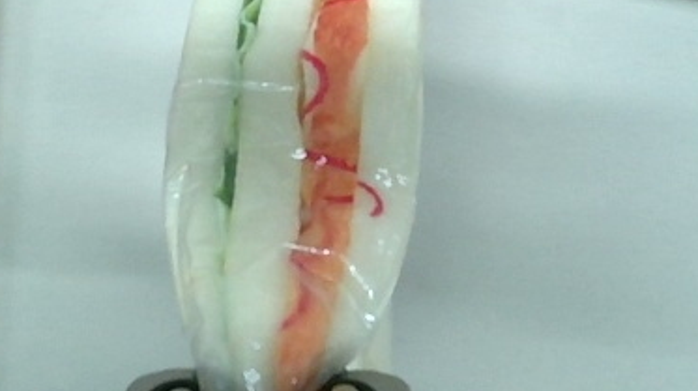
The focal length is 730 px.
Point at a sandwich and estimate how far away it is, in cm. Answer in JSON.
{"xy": [296, 191], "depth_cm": 12.9}
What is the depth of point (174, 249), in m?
0.126
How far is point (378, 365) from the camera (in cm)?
28.7
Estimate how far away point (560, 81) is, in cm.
30.9
